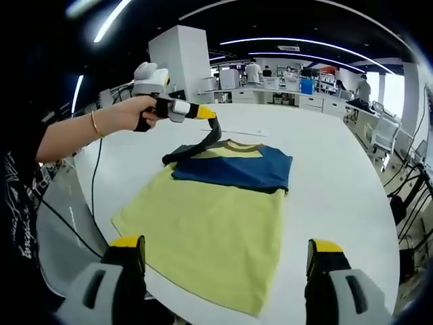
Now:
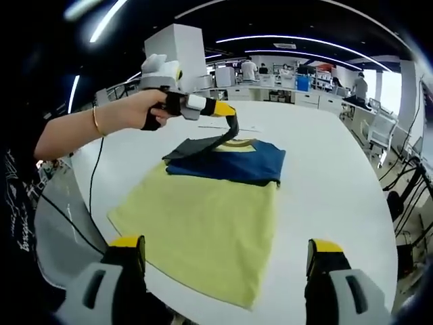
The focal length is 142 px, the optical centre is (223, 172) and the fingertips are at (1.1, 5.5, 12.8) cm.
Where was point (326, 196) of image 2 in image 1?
[332, 202]
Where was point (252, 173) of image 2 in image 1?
[259, 180]
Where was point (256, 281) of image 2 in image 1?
[264, 290]
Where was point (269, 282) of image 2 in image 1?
[276, 288]
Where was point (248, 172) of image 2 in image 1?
[255, 178]
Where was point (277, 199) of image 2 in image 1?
[284, 206]
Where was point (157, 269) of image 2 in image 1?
[161, 275]
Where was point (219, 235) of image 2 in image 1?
[226, 243]
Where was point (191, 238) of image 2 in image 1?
[196, 245]
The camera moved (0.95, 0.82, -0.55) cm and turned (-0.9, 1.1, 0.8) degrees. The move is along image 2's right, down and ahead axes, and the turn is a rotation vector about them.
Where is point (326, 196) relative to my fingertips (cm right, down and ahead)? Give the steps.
Same point in image 1: (332, 202)
Lens distortion: too large to triangulate
Estimated depth ≈ 24.1 cm
Right of the camera ≈ 21.8 cm
Down from the camera ≈ 5.1 cm
Offset = (right, down, depth) − fingertips = (21.8, 5.1, 24.1) − (1.1, 5.5, 12.8) = (20.7, -0.4, 11.3) cm
Between the fingers? no
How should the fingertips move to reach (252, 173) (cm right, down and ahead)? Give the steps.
Same point in image 1: (259, 180)
Lens distortion: small
Without the rotation = (259, 180) rotated by (0.9, -1.1, -0.8) degrees = (256, 177)
Shift in x = 256 − 252 = 4 px, too small to triangulate
Estimated depth ≈ 31.8 cm
Right of the camera ≈ 6.5 cm
Down from the camera ≈ 0.4 cm
Offset = (right, down, depth) − fingertips = (6.5, 0.4, 31.8) − (1.1, 5.5, 12.8) = (5.4, -5.1, 19.0) cm
Between the fingers? no
